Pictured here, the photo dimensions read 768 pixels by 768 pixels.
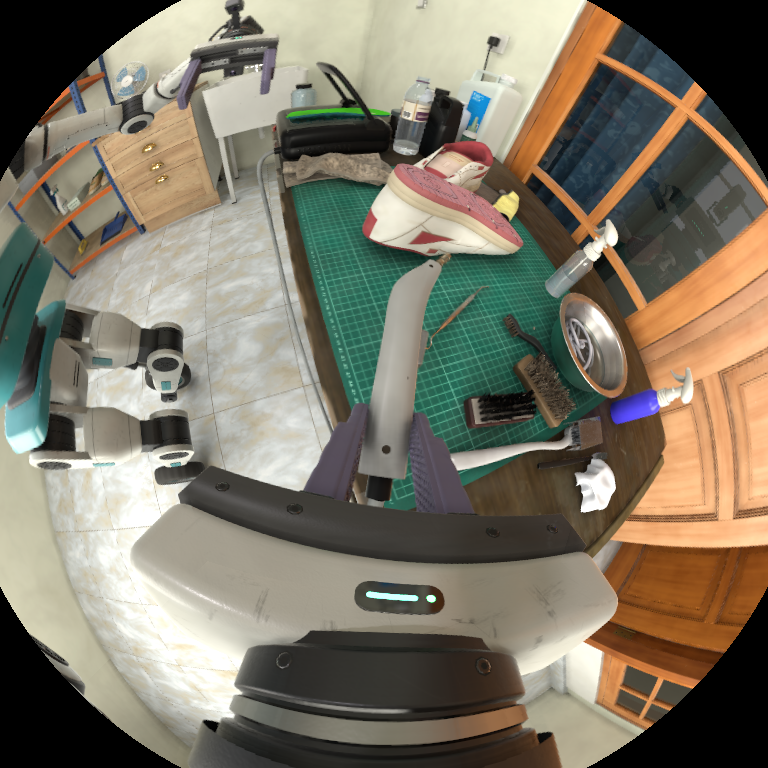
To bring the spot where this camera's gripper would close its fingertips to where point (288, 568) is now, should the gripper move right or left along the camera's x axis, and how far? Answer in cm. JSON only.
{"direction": "left", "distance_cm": 2.4}

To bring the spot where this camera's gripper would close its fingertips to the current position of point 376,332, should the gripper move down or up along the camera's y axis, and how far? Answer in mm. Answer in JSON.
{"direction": "up", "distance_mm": 90}

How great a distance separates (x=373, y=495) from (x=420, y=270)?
0.656 ft

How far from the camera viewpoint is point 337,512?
2.65 inches

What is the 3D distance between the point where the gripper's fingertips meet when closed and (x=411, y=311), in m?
0.092

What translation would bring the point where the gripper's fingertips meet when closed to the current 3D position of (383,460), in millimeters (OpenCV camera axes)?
(-4, 23, -31)

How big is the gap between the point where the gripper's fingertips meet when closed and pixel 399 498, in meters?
0.097

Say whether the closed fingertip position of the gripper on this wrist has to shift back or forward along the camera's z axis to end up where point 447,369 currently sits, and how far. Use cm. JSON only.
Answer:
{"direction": "forward", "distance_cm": 9.3}

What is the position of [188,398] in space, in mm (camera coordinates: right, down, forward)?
(-831, 62, 897)

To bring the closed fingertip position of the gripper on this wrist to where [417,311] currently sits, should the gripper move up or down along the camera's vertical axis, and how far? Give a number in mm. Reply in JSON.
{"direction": "up", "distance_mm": 91}

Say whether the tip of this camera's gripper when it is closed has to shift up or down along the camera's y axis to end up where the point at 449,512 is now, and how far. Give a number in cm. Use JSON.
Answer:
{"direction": "down", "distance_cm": 1.8}

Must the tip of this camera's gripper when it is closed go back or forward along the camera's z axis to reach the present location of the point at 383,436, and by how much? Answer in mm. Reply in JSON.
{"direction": "back", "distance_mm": 26}

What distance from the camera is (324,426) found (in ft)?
3.155

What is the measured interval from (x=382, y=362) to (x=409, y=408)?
4.0 centimetres

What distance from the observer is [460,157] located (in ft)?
1.131

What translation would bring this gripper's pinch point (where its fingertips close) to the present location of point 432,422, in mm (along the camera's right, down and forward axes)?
(48, 11, 71)

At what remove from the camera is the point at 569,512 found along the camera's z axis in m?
0.270

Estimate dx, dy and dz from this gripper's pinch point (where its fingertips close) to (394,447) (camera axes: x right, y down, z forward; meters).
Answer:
(0.003, 0.014, -0.027)

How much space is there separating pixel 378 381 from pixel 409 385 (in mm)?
23

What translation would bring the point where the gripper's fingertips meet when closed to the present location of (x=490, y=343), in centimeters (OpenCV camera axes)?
(13.5, -8.3, 11.4)
